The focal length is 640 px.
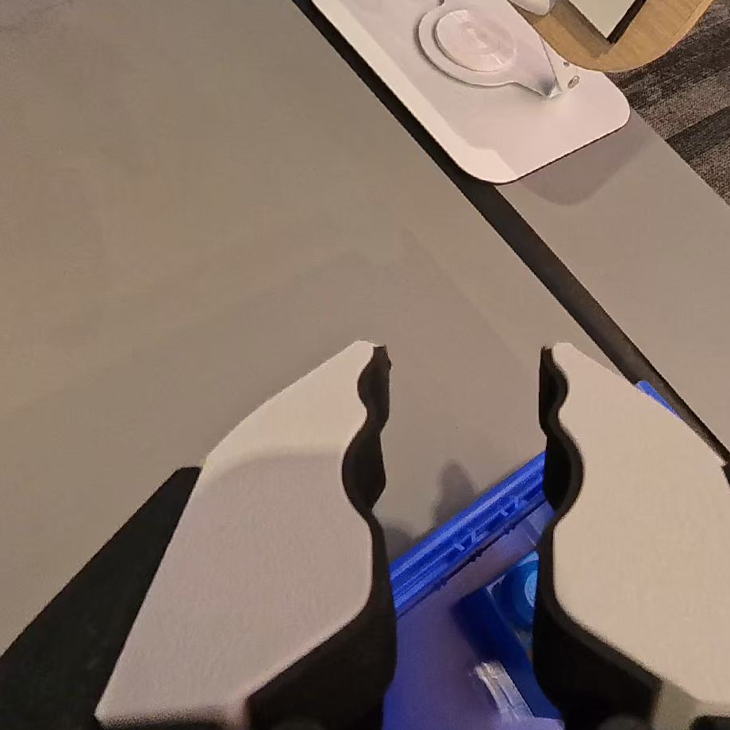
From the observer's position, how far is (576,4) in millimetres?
291

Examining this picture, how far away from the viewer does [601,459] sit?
9.1 cm

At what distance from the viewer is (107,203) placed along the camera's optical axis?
15.51 inches

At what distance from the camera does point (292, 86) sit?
1.481ft

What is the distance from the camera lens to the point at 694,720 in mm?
57

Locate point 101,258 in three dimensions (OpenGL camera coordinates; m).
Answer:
(-0.136, 0.056, -0.378)

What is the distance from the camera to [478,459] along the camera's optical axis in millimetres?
340

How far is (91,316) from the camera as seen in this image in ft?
1.19

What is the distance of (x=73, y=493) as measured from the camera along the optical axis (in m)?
0.32

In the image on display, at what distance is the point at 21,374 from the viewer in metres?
0.34

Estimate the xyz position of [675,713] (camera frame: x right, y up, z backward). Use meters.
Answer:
(0.031, -0.035, -0.058)
